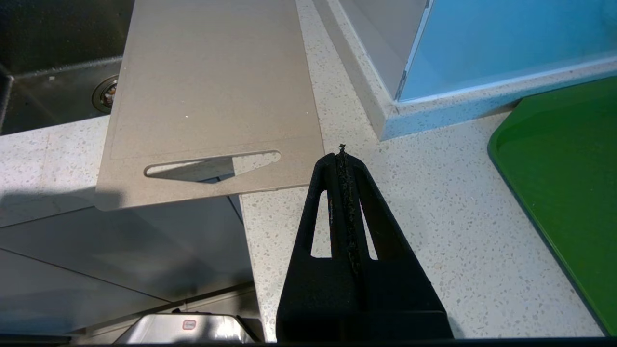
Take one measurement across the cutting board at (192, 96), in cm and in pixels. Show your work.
True size ≈ 25.7 cm
Edge pixels: (113, 106), (310, 82)
Size in pixels = √((310 - 113)² + (106 - 82)²) = 198 px
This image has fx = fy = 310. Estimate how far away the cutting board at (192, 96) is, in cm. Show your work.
Depth = focal length × true size / size in pixels = 310 × 25.7 / 198 = 40.2 cm
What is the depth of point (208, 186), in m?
0.341
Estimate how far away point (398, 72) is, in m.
0.309
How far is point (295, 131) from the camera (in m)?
0.379
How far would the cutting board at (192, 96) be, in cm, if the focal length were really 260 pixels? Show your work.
Depth = focal length × true size / size in pixels = 260 × 25.7 / 198 = 33.7 cm
